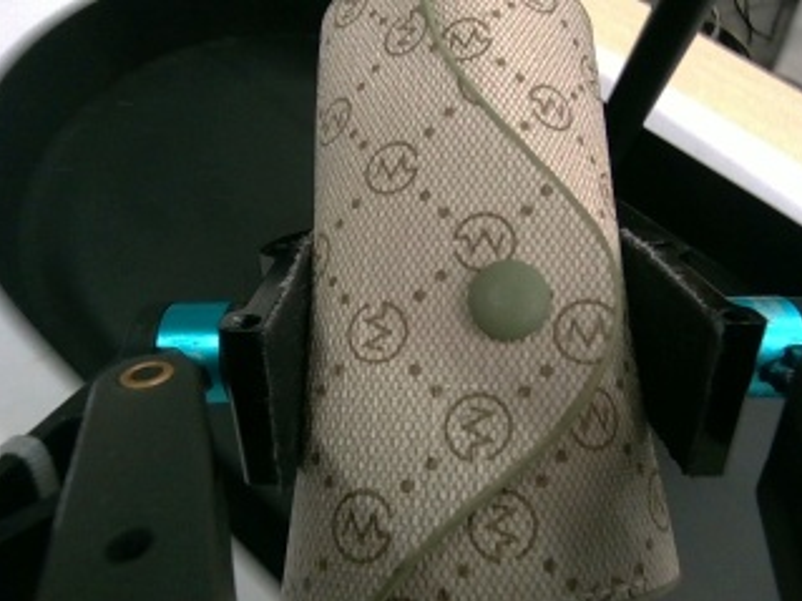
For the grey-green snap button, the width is 0.012 m.
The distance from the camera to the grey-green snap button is 0.082 m.
